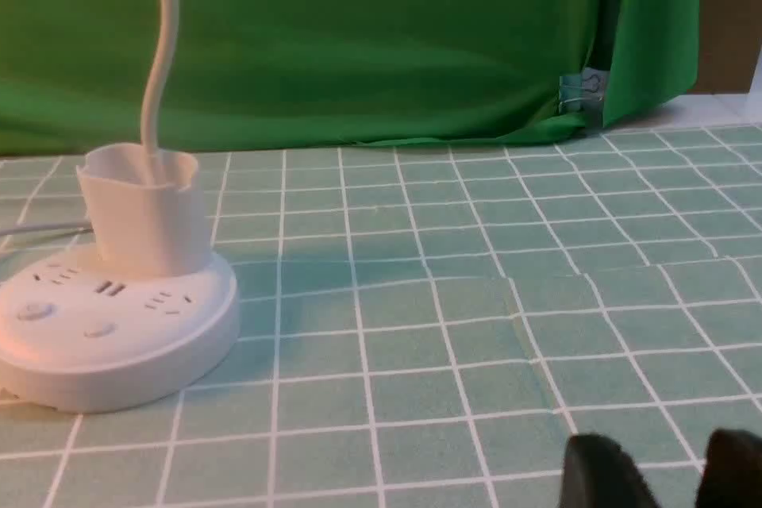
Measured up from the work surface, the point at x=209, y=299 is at 29 mm.
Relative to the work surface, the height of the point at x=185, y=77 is 60 mm.
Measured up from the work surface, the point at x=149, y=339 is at 29 mm.
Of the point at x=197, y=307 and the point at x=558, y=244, the point at x=197, y=307 is higher.
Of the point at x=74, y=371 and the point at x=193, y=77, the point at x=74, y=371 is lower.
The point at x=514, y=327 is 0 mm above the work surface.
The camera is 252 mm above the work surface.
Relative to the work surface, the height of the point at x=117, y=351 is 29 mm.
